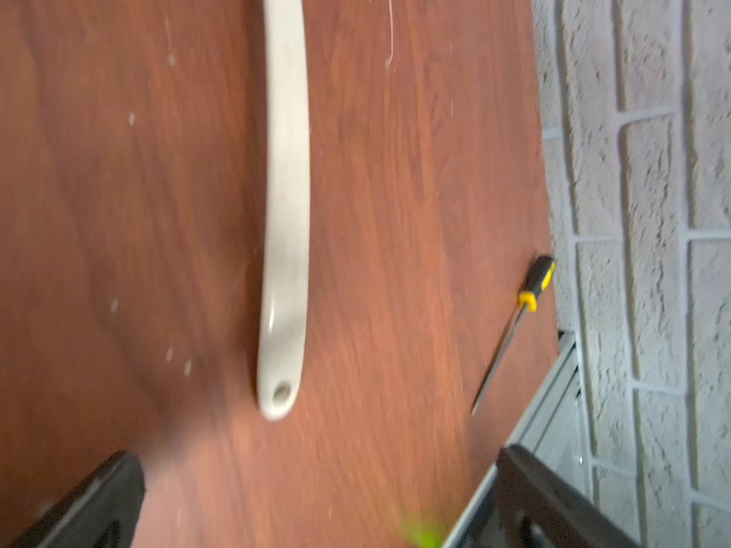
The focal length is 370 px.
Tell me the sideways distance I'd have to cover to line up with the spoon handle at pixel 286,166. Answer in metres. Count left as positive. 0.012
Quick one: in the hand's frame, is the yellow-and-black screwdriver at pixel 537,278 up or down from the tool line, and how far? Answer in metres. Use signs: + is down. 0.088
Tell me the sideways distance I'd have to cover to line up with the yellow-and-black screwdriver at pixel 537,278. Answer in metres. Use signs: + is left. -0.195
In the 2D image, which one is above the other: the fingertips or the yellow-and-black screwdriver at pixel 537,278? the yellow-and-black screwdriver at pixel 537,278
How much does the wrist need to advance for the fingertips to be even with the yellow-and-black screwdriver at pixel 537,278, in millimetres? 226
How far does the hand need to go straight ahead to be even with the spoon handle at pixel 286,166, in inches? 2.4
